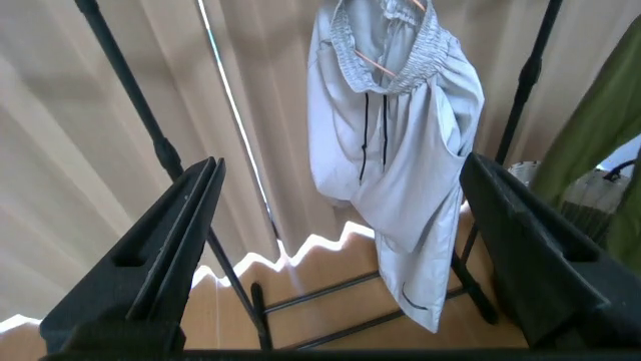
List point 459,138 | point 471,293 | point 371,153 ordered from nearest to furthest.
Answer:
1. point 459,138
2. point 371,153
3. point 471,293

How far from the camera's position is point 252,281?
119.2cm

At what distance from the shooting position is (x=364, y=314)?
43.04 inches

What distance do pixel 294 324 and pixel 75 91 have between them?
2.948 ft

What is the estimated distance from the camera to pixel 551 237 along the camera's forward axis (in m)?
0.091

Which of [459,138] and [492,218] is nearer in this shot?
[492,218]

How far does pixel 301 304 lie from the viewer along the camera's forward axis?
1134 mm

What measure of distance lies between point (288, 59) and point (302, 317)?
0.831 meters

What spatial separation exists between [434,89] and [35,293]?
1.382 meters

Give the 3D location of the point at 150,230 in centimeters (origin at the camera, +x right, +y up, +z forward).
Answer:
(-4.8, -1.4, 9.1)

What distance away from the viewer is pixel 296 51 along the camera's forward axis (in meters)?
0.707

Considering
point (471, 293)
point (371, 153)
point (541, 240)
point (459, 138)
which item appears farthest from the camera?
point (471, 293)

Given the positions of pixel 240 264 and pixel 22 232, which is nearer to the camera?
pixel 22 232

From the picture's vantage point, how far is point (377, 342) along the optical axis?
3.409 ft

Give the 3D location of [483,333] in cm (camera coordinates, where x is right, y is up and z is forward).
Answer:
(52.6, -49.3, 102.4)

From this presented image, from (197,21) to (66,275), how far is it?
3.122 feet

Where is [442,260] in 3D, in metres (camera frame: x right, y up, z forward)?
(0.193, -0.126, 0.503)

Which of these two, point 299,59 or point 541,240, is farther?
point 299,59

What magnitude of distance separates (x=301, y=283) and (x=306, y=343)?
0.201 m

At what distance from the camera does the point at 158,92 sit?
69.4cm

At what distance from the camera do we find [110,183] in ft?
2.708

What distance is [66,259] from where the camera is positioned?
3.246ft

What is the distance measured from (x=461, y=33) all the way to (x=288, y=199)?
0.646m
